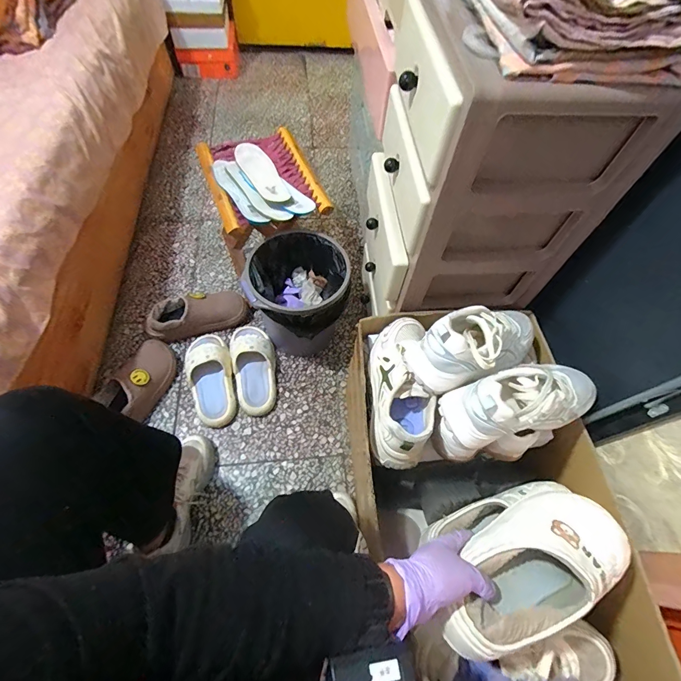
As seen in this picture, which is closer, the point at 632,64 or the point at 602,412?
the point at 632,64

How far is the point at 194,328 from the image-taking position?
0.976 m

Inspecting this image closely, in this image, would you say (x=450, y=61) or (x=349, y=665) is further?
(x=450, y=61)

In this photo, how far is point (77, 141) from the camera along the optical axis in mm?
849

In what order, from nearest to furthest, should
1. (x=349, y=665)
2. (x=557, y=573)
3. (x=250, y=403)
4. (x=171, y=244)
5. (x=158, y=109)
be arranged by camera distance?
(x=349, y=665) → (x=557, y=573) → (x=250, y=403) → (x=171, y=244) → (x=158, y=109)

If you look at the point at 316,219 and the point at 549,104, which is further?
the point at 316,219

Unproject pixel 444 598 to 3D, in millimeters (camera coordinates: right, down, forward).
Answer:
(97, 242, 337)

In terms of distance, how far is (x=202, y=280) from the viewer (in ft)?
3.643

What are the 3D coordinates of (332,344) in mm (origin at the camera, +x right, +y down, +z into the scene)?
(-23, 11, 1004)

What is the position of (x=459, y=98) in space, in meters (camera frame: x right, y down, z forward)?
(0.130, -0.264, 0.393)

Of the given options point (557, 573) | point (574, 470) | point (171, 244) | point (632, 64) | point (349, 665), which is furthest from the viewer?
point (171, 244)

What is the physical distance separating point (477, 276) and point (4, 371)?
0.825 meters

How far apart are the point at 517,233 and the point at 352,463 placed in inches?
23.20

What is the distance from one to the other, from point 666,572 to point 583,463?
0.159 metres

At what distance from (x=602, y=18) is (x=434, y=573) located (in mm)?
545

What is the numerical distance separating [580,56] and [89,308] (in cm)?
109.7

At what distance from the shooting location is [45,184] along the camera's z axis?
2.658ft

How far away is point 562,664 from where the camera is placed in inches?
17.71

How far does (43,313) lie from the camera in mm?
685

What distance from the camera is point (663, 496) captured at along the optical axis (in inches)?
19.59

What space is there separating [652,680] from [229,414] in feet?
2.727

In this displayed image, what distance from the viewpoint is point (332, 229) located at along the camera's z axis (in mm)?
1247

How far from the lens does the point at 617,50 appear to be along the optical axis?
0.356 metres
